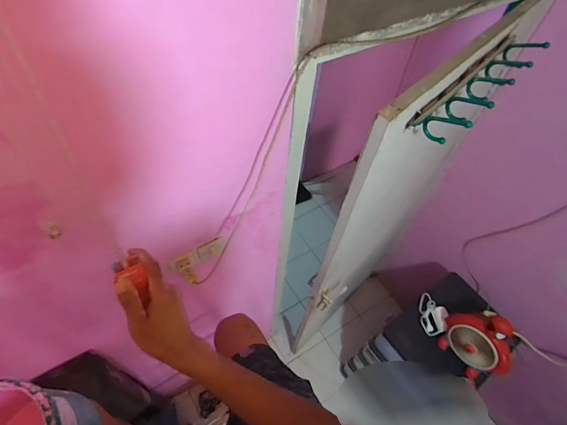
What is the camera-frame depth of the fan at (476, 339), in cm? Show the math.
Edge pixels: (437, 343), (509, 343)
Actual size across the view: about 27.8 cm
Apparent size = 509 - 437 = 72 px
Focal length: about 360 px
Depth = focal length * actual size / apparent size = 360 * 27.8 / 72 = 139.0 cm
